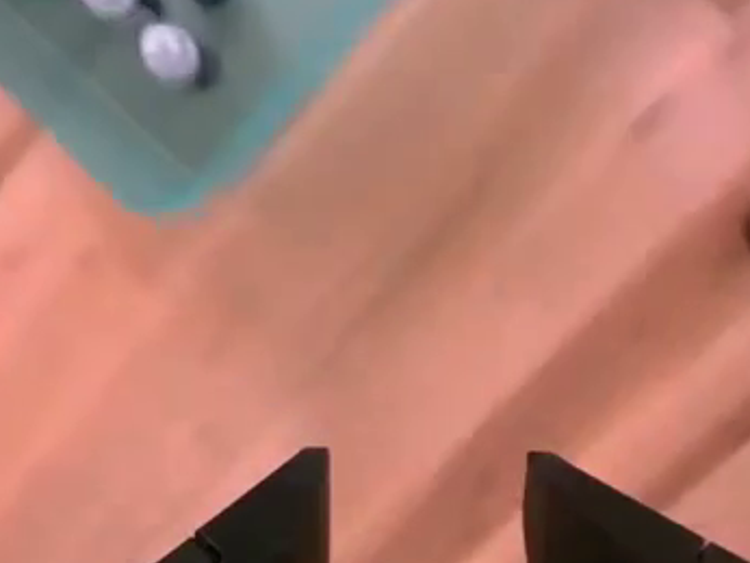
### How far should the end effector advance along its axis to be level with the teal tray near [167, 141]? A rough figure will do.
approximately 21 centimeters

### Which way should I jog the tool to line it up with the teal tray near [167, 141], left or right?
left

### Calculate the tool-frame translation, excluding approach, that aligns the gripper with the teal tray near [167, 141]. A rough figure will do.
left 10 centimeters, up 4 centimeters

